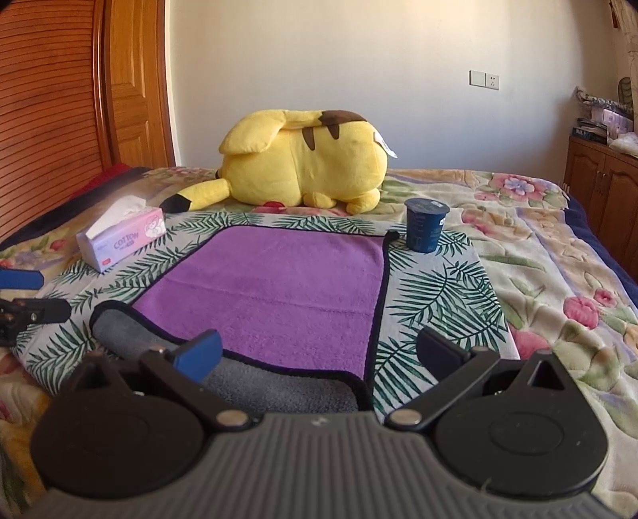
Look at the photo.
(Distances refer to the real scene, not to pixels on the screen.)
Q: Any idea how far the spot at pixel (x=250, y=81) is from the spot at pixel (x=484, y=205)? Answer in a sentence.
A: The spot at pixel (x=250, y=81) and the spot at pixel (x=484, y=205) sit about 148.4 cm from each other.
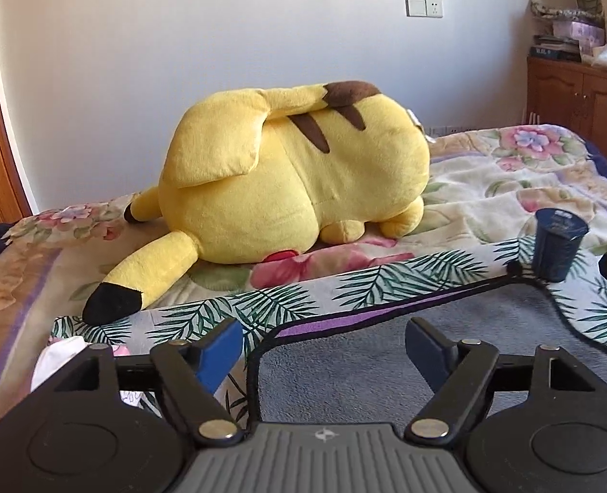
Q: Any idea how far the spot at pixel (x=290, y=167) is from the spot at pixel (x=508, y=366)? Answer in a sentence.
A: The spot at pixel (x=290, y=167) and the spot at pixel (x=508, y=366) sit about 39.6 cm from each other.
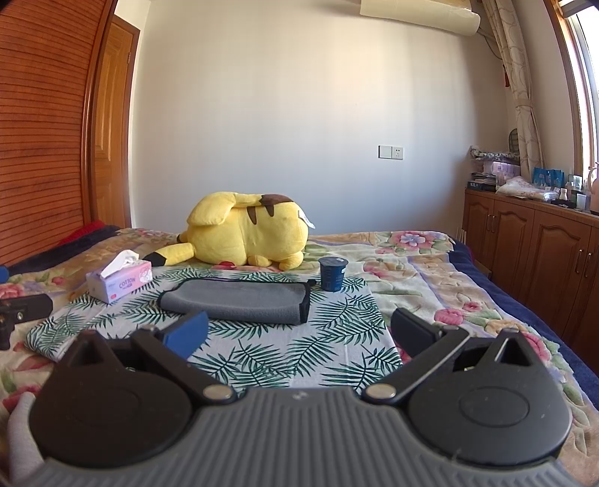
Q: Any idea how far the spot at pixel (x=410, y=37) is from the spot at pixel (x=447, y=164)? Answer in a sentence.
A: The spot at pixel (x=410, y=37) and the spot at pixel (x=447, y=164) sit about 97.0 cm from each other.
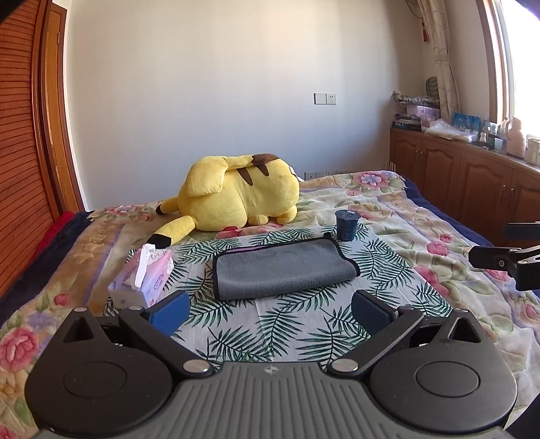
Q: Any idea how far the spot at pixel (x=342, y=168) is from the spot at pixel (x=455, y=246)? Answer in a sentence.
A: The spot at pixel (x=342, y=168) and the spot at pixel (x=455, y=246) sit about 137.1 cm from each other.
